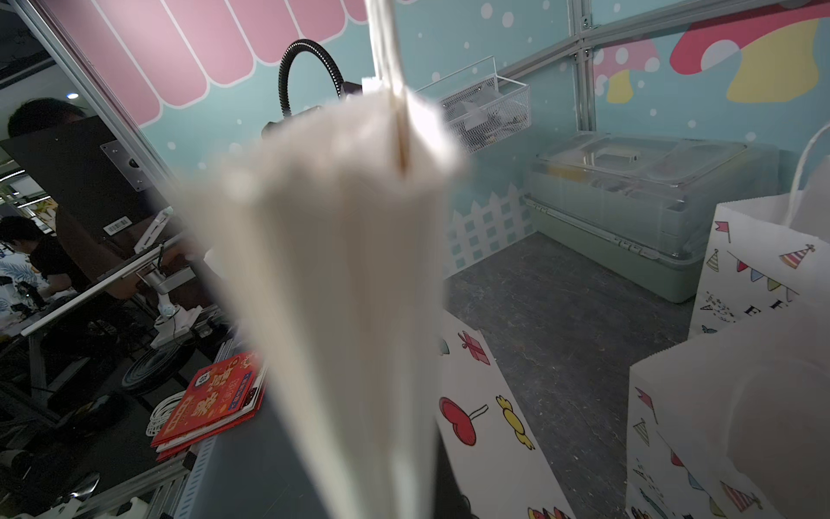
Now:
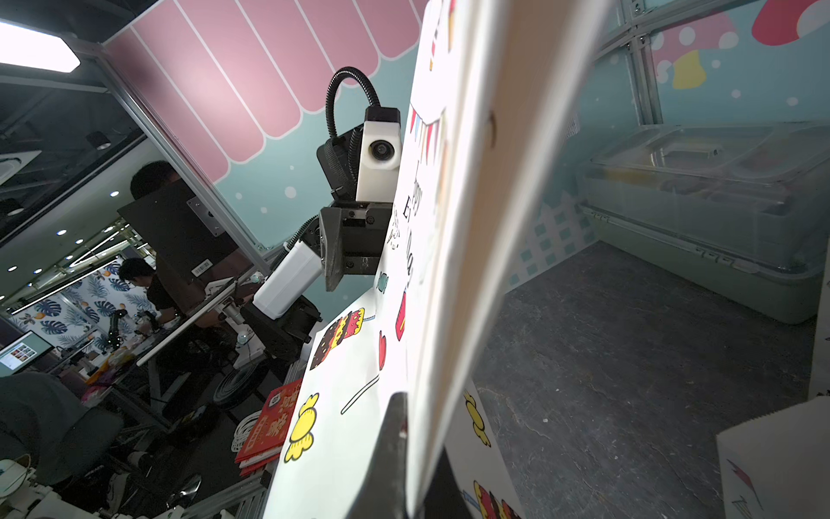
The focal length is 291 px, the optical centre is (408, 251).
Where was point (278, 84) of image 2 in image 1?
[228, 25]
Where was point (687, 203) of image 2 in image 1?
[611, 199]
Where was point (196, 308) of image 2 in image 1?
[105, 274]
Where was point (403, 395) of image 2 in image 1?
moved
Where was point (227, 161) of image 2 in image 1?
[159, 103]
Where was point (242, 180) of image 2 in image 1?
[176, 128]
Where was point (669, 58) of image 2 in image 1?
[606, 74]
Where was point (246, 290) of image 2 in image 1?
[170, 257]
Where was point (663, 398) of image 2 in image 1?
[581, 363]
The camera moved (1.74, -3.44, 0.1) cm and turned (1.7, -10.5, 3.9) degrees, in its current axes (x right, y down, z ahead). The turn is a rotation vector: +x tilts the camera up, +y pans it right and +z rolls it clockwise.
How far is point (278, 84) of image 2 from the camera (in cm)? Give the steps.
In image 1: (228, 25)
Lens distortion: small, but non-square pixels can throw off triangulation
Estimated depth ≈ 64.3 cm
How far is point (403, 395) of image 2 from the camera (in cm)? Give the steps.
In image 1: it moved, so can't triangulate
Estimated depth ≈ 9.1 cm
